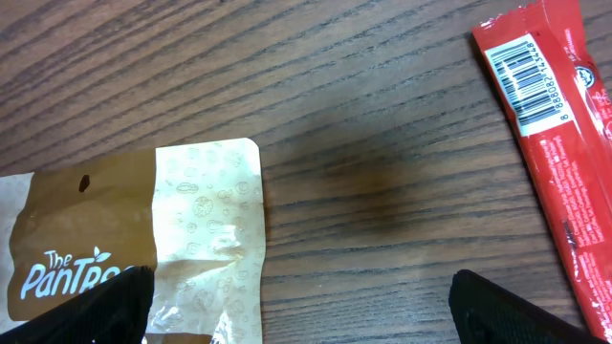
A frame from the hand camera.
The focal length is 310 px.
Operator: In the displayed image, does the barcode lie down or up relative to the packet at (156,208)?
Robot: up
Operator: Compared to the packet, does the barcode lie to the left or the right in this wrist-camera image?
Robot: right
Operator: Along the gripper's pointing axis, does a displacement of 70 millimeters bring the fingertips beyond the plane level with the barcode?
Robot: yes
